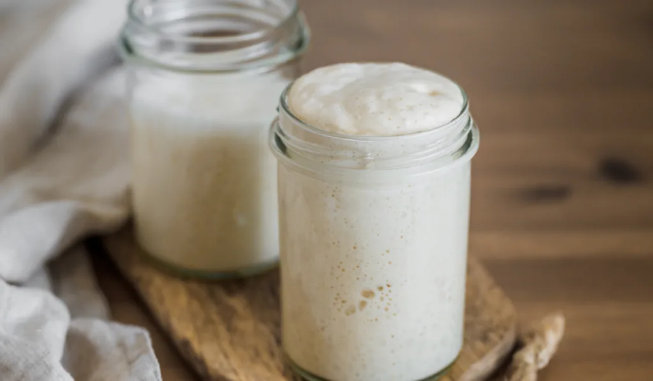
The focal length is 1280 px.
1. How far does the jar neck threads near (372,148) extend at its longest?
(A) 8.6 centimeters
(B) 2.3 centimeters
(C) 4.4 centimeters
A
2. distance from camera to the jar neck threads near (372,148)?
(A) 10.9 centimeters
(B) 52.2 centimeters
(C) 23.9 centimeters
B
